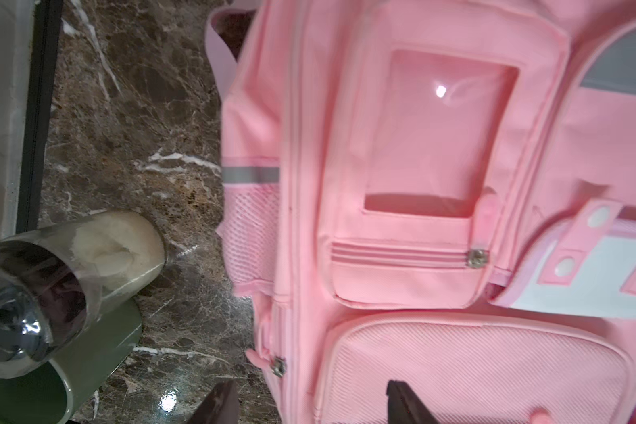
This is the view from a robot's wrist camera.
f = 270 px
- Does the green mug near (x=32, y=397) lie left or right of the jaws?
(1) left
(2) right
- 1
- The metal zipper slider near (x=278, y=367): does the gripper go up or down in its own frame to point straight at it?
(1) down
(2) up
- 1
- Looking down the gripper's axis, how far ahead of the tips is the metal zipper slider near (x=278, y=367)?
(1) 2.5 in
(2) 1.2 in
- 1
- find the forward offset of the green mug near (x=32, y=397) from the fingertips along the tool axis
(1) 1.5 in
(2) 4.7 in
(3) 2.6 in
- 3
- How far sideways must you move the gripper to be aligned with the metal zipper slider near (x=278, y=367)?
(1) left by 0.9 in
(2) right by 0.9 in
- 1
